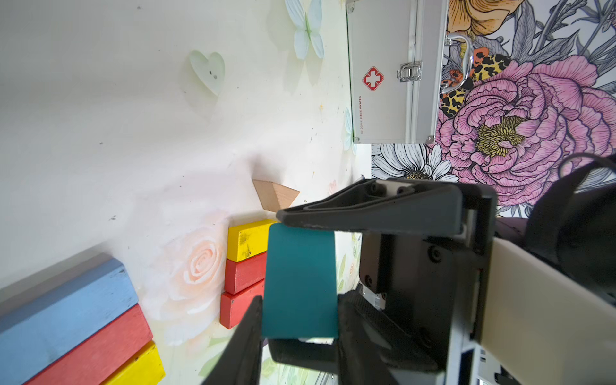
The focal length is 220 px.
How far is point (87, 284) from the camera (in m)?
0.12
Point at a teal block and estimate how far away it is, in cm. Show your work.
Position in the image: (300, 298)
Opposite edges: (265, 280), (335, 280)
Apparent span = 335 − 265 = 70 px
Real span ≈ 3.1 cm
Distance from the camera = focal length × real span ÷ apparent span = 220 × 3.1 ÷ 70 = 9.7 cm
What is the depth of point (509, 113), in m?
0.53
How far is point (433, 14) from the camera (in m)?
0.35
